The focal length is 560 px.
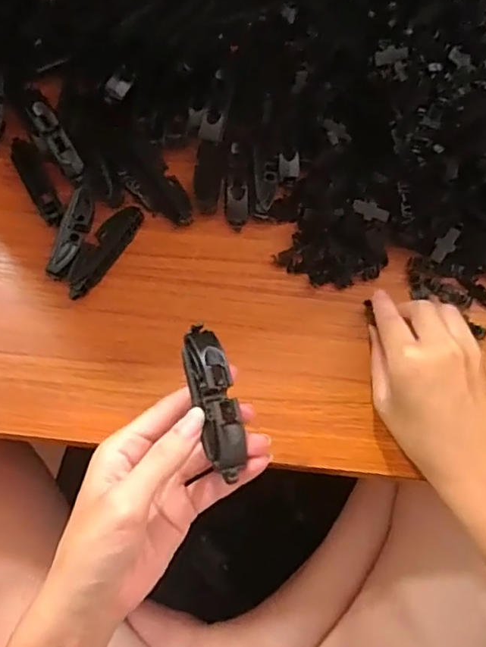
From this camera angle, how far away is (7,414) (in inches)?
14.84

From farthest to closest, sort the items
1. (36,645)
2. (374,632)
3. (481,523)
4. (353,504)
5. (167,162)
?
(353,504) > (374,632) > (167,162) > (481,523) > (36,645)

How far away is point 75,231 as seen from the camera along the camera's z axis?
0.403 meters

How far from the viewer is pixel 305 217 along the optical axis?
0.408 m

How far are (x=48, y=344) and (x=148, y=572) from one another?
0.177m

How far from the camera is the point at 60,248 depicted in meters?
0.397

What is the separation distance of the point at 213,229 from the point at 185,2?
198mm

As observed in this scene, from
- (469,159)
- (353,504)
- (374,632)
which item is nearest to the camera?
(469,159)

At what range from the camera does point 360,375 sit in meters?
0.385

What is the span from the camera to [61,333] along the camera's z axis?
1.298ft

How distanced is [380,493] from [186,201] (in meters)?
0.306

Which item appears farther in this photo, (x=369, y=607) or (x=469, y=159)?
(x=369, y=607)

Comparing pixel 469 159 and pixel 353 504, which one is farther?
pixel 353 504

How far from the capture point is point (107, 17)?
1.427 feet

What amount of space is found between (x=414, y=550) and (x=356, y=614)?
0.258ft

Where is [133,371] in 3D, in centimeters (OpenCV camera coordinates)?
(-7.7, 3.4, 39.2)

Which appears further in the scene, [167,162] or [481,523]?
[167,162]

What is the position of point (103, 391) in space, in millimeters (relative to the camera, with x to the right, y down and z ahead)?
(-97, 47, 387)

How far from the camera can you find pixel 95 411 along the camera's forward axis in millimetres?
384

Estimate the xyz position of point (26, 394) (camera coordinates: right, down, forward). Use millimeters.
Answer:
(-148, 48, 379)

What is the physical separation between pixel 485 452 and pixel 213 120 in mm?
286

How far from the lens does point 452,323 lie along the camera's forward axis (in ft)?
1.114

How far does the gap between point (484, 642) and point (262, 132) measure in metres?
0.420
